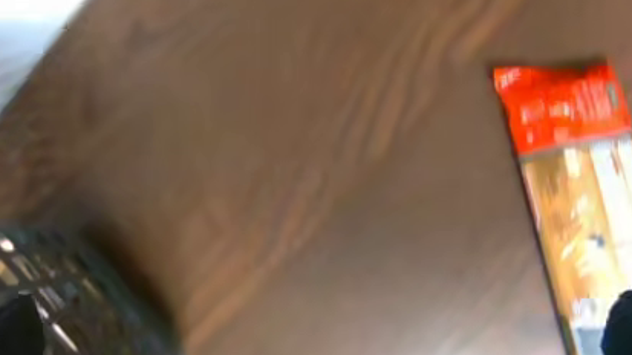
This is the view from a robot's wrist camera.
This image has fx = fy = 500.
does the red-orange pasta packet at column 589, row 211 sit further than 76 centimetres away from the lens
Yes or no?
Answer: no
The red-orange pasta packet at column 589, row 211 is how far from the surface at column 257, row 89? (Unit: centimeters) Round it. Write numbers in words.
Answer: thirty-one centimetres
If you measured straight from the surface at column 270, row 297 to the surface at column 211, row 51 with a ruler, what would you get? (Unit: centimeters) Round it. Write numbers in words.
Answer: twenty-five centimetres
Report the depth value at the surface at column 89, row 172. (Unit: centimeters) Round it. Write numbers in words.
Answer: fifty-four centimetres
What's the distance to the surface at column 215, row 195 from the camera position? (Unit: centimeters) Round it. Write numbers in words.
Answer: fifty centimetres
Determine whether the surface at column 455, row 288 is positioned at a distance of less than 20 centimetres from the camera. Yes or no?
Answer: no
